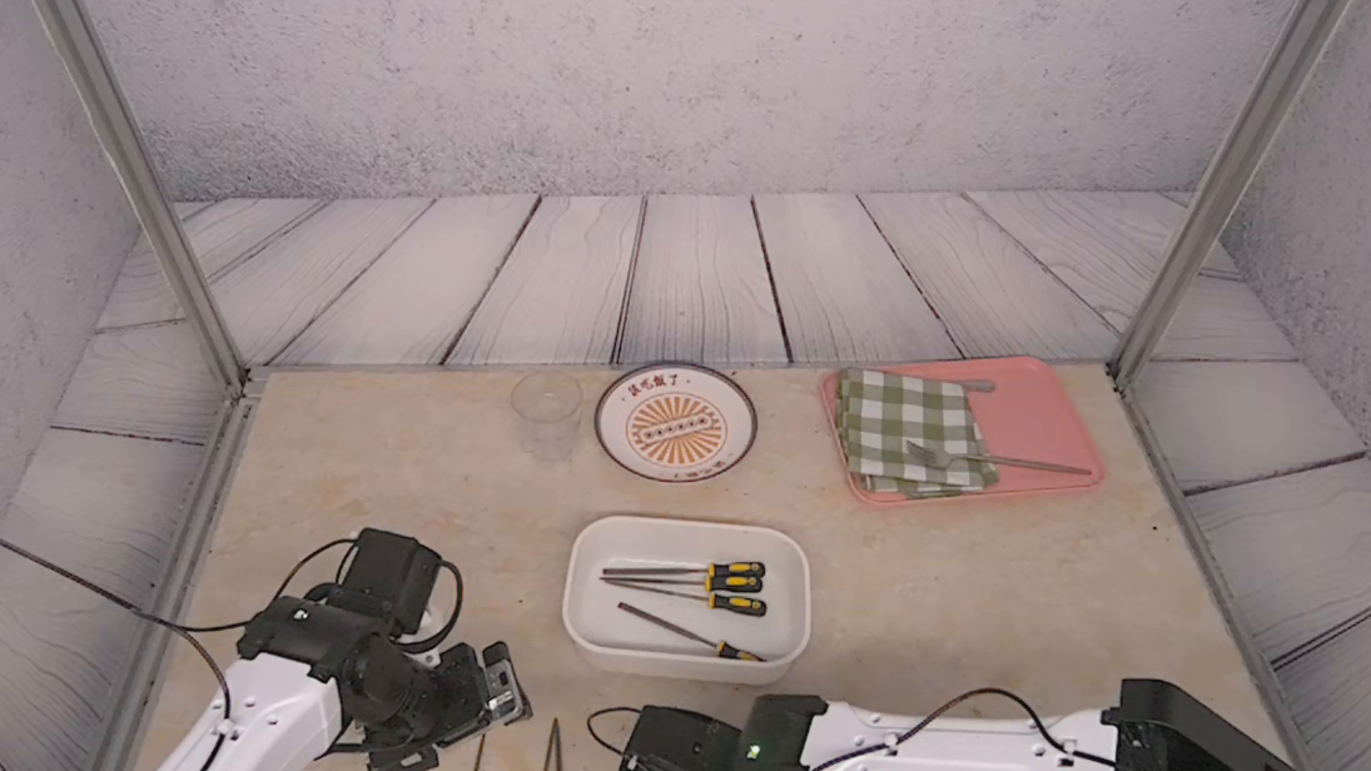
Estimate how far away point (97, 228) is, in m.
0.981
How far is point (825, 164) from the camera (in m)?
1.056
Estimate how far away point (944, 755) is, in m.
0.525
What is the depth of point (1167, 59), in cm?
96.3
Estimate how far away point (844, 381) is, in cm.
119.4
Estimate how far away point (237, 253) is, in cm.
113.9
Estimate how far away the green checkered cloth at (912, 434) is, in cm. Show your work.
Actual span: about 17.6 cm
Edge pixels: (839, 434), (984, 434)
Span in pixels = 984 - 839 = 145 px
Focal length: about 950 px
Depth = focal length * actual span / span in pixels = 950 * 17.6 / 145 = 115.3 cm
